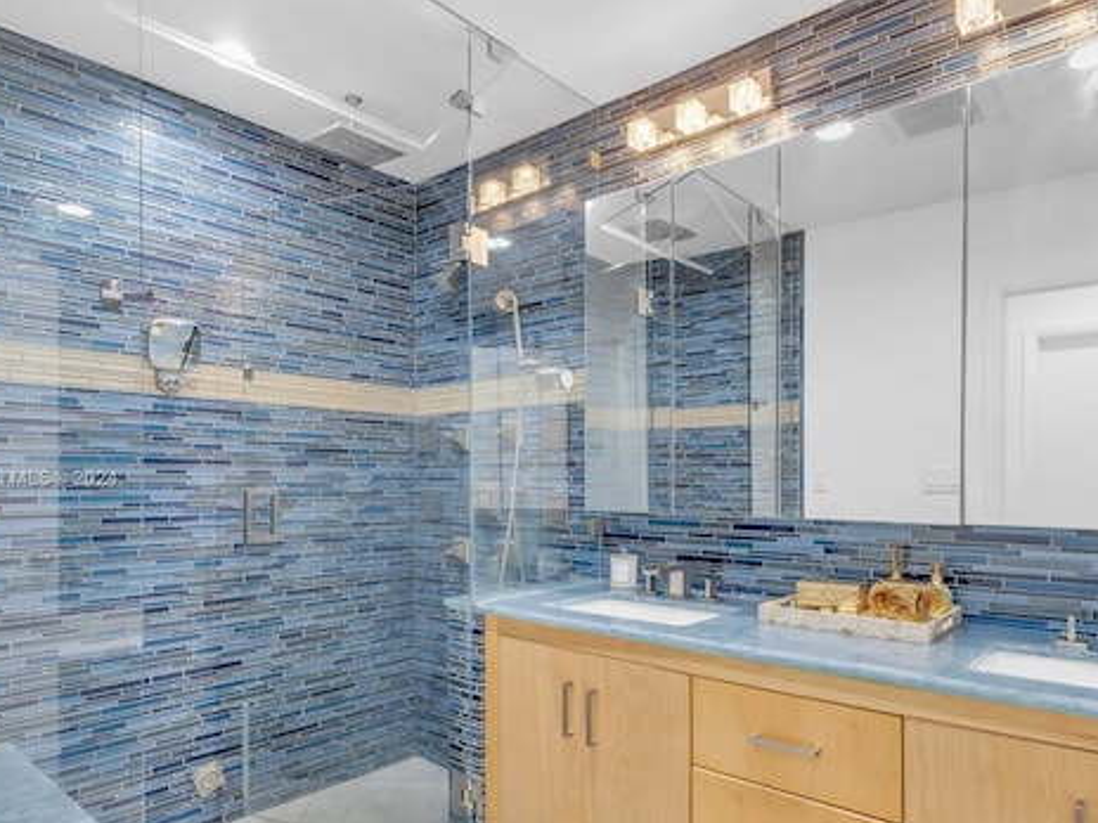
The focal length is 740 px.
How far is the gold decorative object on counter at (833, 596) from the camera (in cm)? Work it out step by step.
Edge pixels: (793, 593), (864, 599)
True span ≈ 19.4 cm
Span in the image = √((864 - 793)² + (599 - 593)²) = 71 px
Distance = focal length · true span / span in the image = 740 · 19.4 / 71 = 202.2 cm
